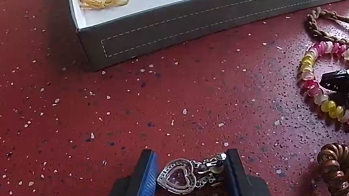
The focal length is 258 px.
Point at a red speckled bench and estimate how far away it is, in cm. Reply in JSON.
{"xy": [29, 122], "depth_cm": 14.5}
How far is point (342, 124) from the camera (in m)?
0.141
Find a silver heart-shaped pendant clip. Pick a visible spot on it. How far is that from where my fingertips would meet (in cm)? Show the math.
Where the fingertips would meet: at (190, 157), depth: about 13.1 cm
Silver heart-shaped pendant clip: at (183, 175), depth: about 12.3 cm
Forward = object depth - fingertip depth = 12.3 - 13.1 = -0.8 cm
Right of the fingertips: about -0.3 cm
Down from the fingertips: about 0.7 cm
Total distance = sqrt(forward^2 + right^2 + down^2) = sqrt((-0.8)^2 + (-0.3)^2 + 0.7^2) = 1.1 cm
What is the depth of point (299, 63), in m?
0.172
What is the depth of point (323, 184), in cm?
11.9
